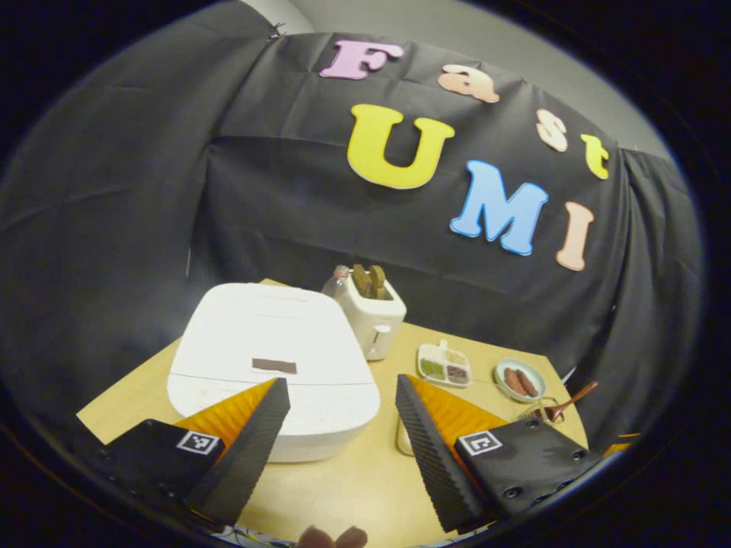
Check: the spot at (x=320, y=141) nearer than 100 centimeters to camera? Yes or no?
yes
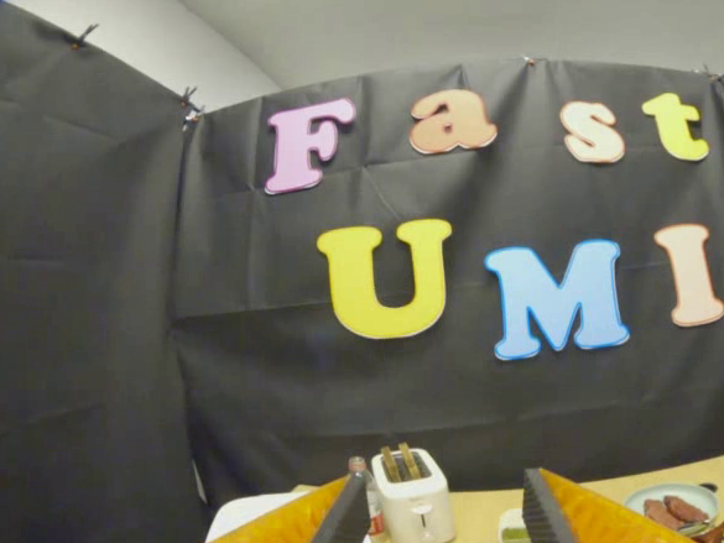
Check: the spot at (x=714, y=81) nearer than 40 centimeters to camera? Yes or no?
no
